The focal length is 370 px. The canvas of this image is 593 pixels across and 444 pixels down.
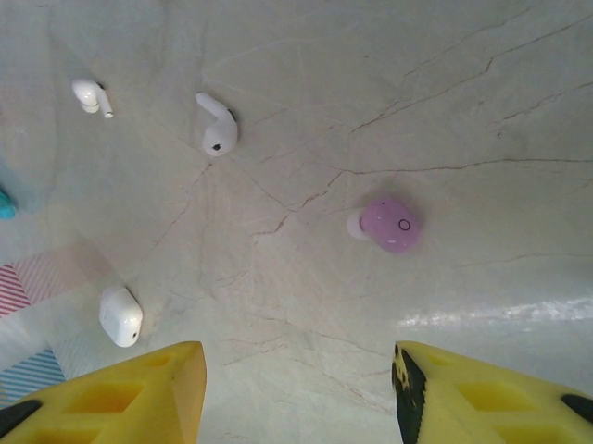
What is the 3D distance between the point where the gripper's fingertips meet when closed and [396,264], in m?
0.067

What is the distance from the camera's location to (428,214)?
12.8cm

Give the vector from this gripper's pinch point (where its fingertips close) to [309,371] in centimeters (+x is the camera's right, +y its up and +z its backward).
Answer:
(0.8, -4.6, -10.6)

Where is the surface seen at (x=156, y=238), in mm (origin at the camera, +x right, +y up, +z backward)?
(-98, -11, -261)

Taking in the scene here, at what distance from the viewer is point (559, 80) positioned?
9.5 centimetres

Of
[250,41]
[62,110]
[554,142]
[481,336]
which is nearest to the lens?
[554,142]

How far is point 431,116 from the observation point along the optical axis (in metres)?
0.118

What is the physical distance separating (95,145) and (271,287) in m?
0.187

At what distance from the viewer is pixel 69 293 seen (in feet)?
1.476

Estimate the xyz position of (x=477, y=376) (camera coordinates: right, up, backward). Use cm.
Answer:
(3.6, -3.0, -7.0)

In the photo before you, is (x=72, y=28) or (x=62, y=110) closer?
(x=72, y=28)

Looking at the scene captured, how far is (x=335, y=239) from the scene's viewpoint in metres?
0.158

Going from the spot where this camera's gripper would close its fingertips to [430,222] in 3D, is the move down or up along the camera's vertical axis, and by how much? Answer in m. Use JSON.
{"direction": "up", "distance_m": 0.035}

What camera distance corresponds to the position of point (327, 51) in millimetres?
134

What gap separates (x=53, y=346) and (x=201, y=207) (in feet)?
1.901

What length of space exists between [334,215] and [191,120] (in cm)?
9.8

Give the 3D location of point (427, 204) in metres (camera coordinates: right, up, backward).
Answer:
(0.047, 0.006, -0.127)

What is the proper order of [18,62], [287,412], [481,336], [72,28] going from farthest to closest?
[18,62], [72,28], [287,412], [481,336]

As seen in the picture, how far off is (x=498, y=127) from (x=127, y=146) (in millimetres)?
224

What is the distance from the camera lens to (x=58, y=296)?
491 mm

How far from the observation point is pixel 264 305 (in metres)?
0.205

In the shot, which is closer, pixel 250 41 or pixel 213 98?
pixel 250 41

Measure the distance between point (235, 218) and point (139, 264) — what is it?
13.9cm

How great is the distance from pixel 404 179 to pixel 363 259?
1.54 inches

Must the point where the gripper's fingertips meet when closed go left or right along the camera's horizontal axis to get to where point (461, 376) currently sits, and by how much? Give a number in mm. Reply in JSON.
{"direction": "right", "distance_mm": 32}

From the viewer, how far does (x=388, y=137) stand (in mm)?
129

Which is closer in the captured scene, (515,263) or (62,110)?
(515,263)
